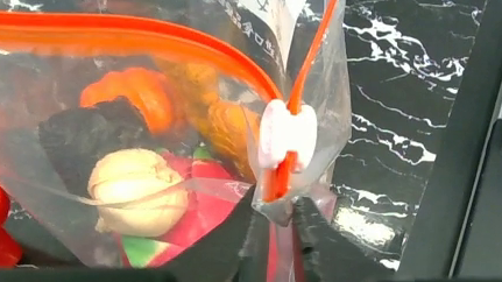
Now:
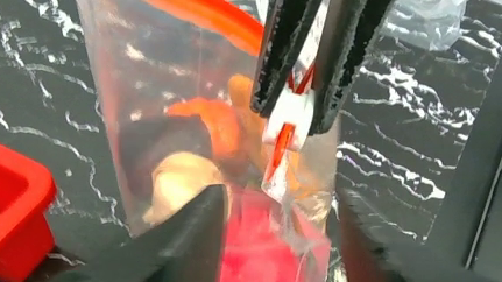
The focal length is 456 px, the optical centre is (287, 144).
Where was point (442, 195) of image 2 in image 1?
[432, 157]
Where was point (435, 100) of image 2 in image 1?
[420, 52]
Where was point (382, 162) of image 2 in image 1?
[367, 127]
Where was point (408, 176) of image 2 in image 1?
[395, 140]
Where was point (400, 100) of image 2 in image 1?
[383, 56]
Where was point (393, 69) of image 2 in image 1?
[373, 21]
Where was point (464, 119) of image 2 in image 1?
[452, 71]
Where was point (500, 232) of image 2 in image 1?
[495, 193]
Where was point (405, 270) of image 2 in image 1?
on the gripper
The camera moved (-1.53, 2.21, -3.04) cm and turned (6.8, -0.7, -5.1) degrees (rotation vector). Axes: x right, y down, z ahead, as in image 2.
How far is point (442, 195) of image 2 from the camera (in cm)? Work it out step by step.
In image 1: (432, 157)
Lens distortion: small
Without the rotation = (432, 157) rotated by (-6.8, 0.7, 5.1) degrees = (436, 225)
Shift in y = 225 - 195 = 30 px
Pixels from centre = 225 - 144 = 81 px
Depth = (focal length * move down - pixels from centre * move ahead) / shift = (456 * 2.21 - 81 * (-3.04)) / 30 = (1007.76 - (-246.24)) / 30 = 1254 / 30 = 41.8 cm
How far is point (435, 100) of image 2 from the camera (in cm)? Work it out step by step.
In image 1: (420, 52)
Lens distortion: small
Without the rotation = (420, 52) rotated by (-6.8, 0.7, 5.1) degrees = (429, 119)
Shift in y = 119 - 100 = 19 px
Pixels from centre = 119 - 144 = -25 px
Depth = (focal length * move down - pixels from centre * move ahead) / shift = (456 * 2.21 - (-25) * (-3.04)) / 19 = (1007.76 - 76) / 19 = 931.76 / 19 = 49.0 cm
